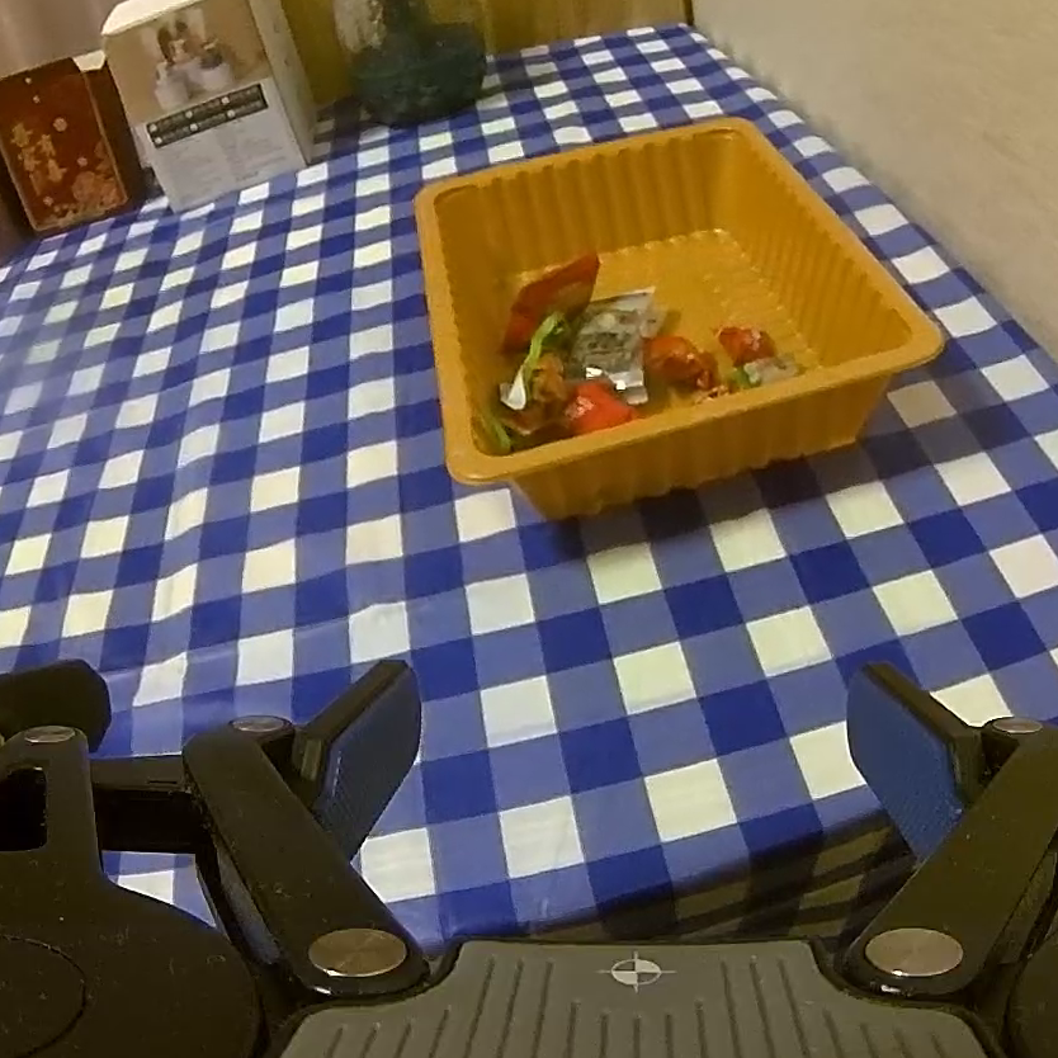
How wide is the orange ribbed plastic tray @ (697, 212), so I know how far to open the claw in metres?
0.214 m.
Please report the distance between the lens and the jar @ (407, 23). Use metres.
0.722 m.
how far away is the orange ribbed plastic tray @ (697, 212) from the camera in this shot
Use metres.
0.592 m.
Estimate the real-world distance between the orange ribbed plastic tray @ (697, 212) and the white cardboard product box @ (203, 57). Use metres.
0.436 m.
